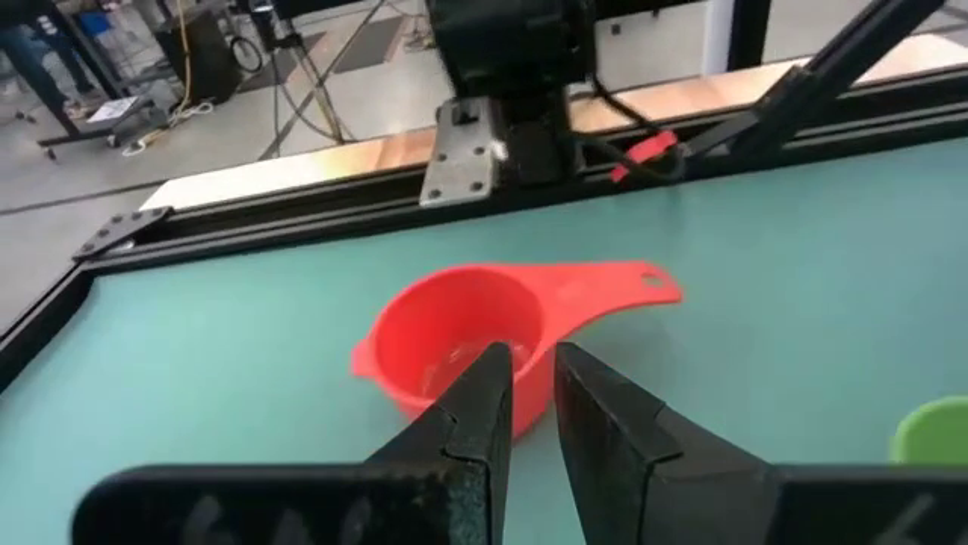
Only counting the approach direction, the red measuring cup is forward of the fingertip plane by 11.1 centimeters.
